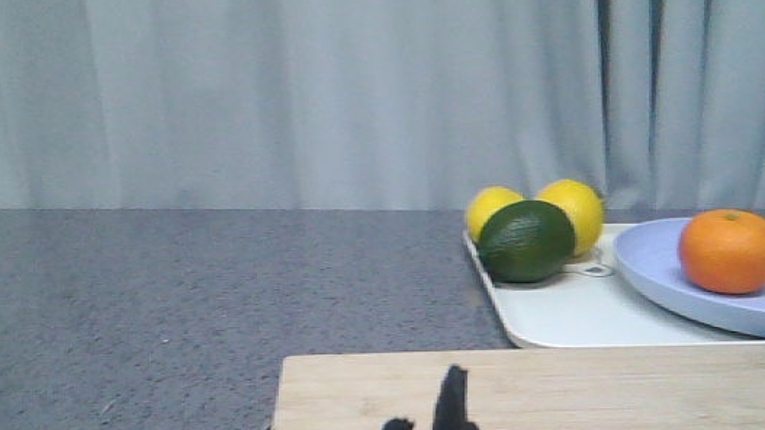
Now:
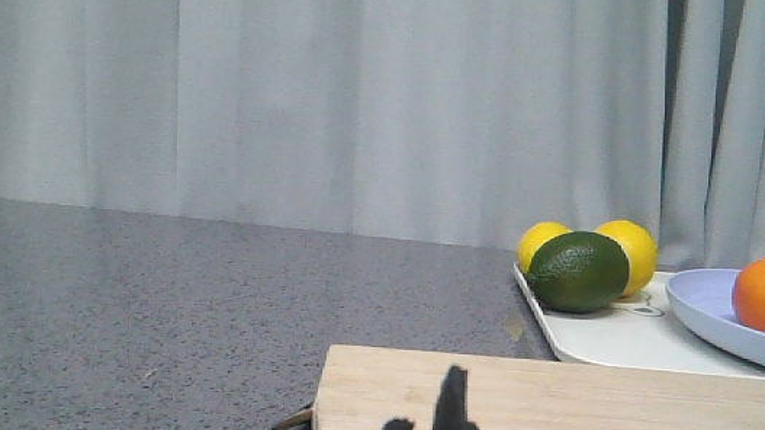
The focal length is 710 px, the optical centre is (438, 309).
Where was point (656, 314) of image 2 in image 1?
[607, 273]
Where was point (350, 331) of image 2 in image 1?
[305, 332]
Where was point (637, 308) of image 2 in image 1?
[588, 268]
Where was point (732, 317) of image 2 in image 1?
[679, 272]
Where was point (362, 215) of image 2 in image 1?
[308, 190]
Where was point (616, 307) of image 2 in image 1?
[567, 270]
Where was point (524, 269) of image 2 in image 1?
[474, 240]
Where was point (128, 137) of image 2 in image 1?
[55, 131]
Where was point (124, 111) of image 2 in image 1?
[46, 105]
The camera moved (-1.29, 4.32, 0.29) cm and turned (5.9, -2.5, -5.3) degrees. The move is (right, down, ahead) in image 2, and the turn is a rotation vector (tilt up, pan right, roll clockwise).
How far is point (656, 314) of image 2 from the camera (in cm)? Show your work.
Same point in image 1: (607, 273)
Lens distortion: small
Without the rotation = (607, 273) rotated by (-5.9, 2.5, 5.3) degrees = (640, 364)
Shift in y = 364 - 314 = 50 px
Pixels from centre = 364 - 309 = 55 px
Depth = (focal length · move down - pixels from centre · move ahead) / shift = (710 · 4.32 - 55 · 0.29) / 50 = (3067.2 - 15.95) / 50 = 3051.25 / 50 = 61.0 cm
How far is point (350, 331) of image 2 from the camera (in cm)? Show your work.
Same point in image 1: (305, 332)
Lens distortion: small
Without the rotation = (305, 332) rotated by (-5.9, 2.5, 5.3) degrees = (331, 394)
Shift in y = 394 - 331 = 63 px
Pixels from centre = 394 - 309 = 85 px
Depth = (focal length · move down - pixels from centre · move ahead) / shift = (710 · 4.32 - 85 · 0.29) / 63 = (3067.2 - 24.65) / 63 = 3042.55 / 63 = 48.3 cm
